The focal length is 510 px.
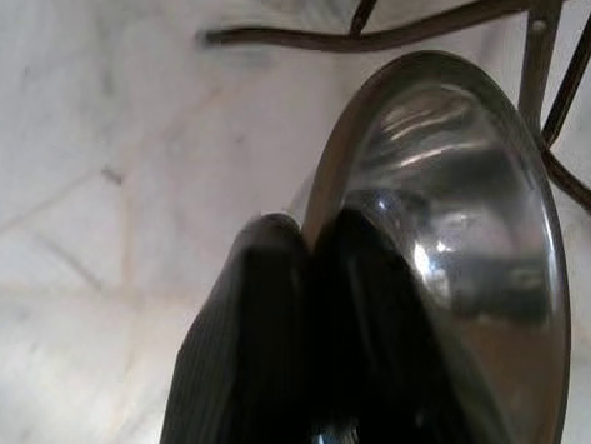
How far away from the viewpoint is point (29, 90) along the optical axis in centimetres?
70.7

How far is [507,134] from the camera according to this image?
0.568 feet

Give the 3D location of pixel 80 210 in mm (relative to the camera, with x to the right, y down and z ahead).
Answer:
(-300, -15, 684)

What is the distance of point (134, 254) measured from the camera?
68.5cm

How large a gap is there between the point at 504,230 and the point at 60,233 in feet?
2.082

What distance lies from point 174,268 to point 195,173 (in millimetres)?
135

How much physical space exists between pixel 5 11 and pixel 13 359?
524 millimetres

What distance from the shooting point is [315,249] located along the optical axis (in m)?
0.086

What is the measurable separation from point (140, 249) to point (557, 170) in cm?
53.7

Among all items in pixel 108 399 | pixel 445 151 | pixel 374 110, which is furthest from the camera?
pixel 108 399

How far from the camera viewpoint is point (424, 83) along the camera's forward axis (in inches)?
5.30

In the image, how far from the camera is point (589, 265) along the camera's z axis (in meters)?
0.738

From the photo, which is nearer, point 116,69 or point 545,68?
point 545,68

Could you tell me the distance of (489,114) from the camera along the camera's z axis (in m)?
0.163

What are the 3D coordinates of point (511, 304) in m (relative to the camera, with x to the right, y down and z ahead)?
(0.080, 0.030, 0.191)

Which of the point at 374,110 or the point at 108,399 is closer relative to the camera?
the point at 374,110

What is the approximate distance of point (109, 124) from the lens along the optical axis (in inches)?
27.51

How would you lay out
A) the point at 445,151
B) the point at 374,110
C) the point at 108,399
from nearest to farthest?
the point at 374,110 < the point at 445,151 < the point at 108,399

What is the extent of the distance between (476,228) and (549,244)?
2.6 centimetres

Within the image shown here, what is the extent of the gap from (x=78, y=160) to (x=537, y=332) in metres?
0.652

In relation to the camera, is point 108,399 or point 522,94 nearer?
point 522,94

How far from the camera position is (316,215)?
0.090 metres

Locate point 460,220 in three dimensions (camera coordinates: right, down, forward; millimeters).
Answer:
(59, 0, 186)
